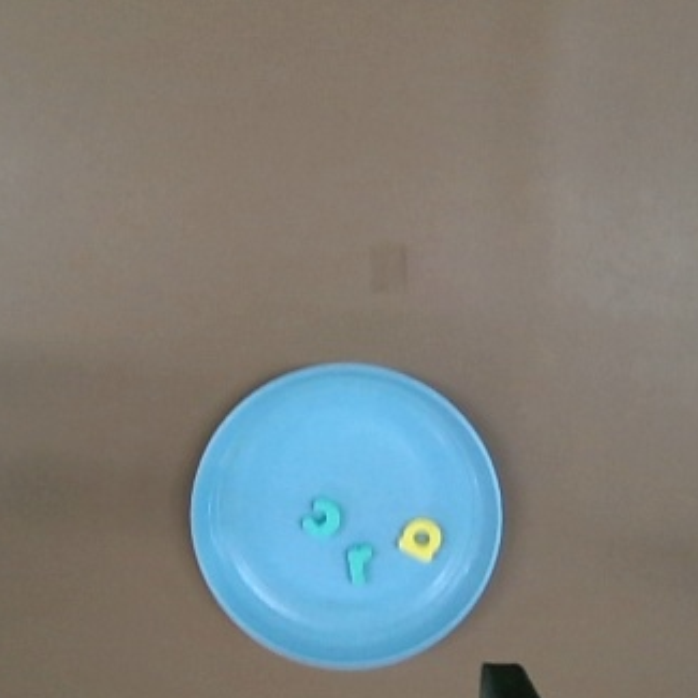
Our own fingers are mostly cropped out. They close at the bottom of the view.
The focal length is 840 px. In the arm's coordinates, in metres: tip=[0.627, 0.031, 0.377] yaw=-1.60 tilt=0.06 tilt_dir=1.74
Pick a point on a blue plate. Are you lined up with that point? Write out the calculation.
Blue plate: at (308, 449)
Going straight down, the gripper lands at: (314, 408)
Offset right in the picture ≈ -0.005 m
Offset up in the picture ≈ -0.028 m
Picture right, in the arm's axes = (cos(yaw), sin(yaw)) = (cos(-1.60), sin(-1.60)) = (-0.029, -1.000)
Picture up, in the arm's axes = (-sin(yaw), cos(yaw)) = (1.000, -0.029)
Move = offset right × picture right + offset up × picture up = -0.005 × (-0.029, -1.000) + (-0.028) × (1.000, -0.029) = (-0.028, 0.006) m
New position = tip + move = (0.627, 0.031) + (-0.028, 0.006) = (0.599, 0.037) m
Distance to move = √((-0.028)² + 0.006²) = 0.029 m
Lined up (within 0.02 m)? 0.029 ≥ 0.02, so no
